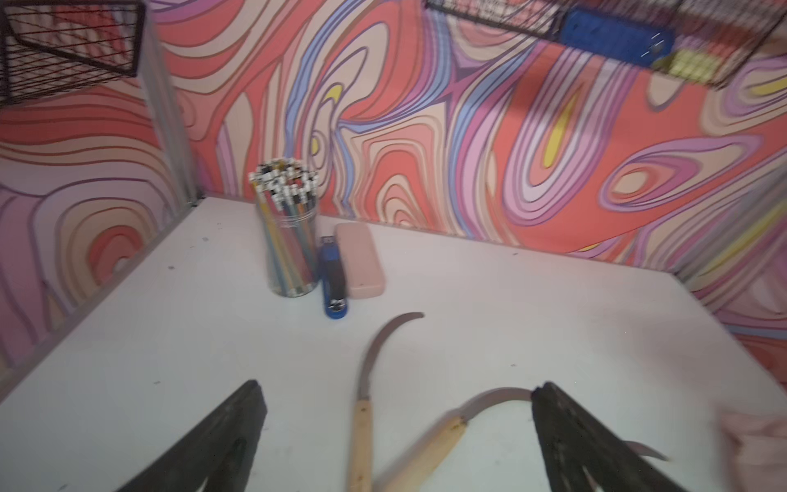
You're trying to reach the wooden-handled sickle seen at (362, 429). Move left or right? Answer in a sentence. Horizontally, the wooden-handled sickle seen at (362, 429) is offset from the gripper to the left.
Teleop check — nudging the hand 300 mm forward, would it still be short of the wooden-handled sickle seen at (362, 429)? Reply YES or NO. NO
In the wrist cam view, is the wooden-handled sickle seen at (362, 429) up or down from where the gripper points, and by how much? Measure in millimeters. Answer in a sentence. Viewed through the wrist-mounted camera, the wooden-handled sickle seen at (362, 429) is displaced vertically from the gripper's boresight by 227 mm down.
